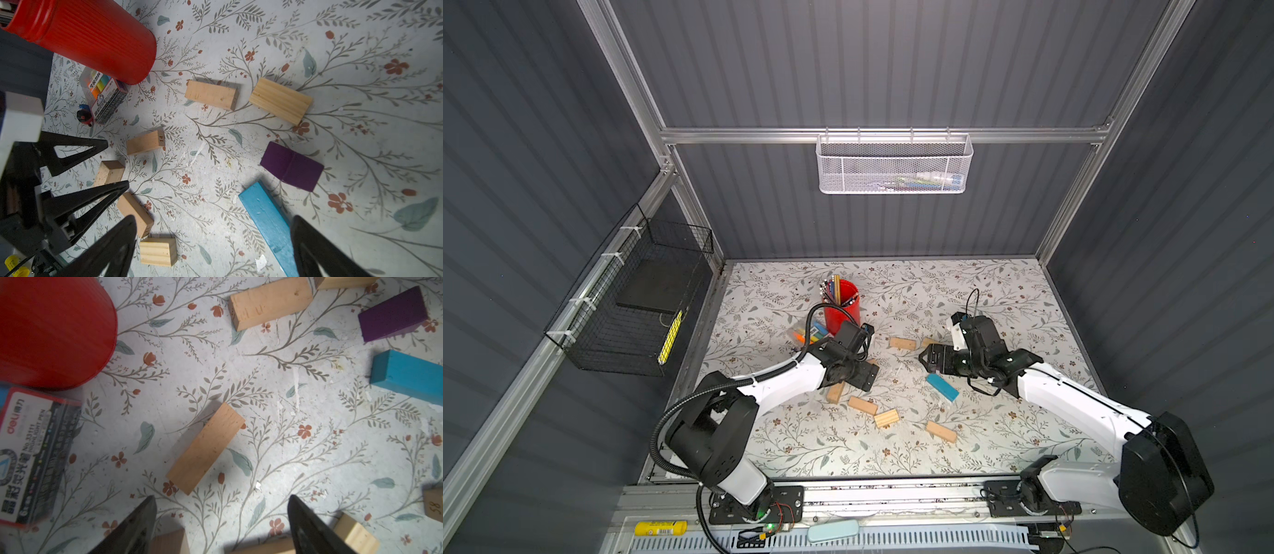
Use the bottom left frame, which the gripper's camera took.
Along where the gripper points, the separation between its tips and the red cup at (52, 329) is 4.4 centimeters.
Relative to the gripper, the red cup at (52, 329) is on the left.
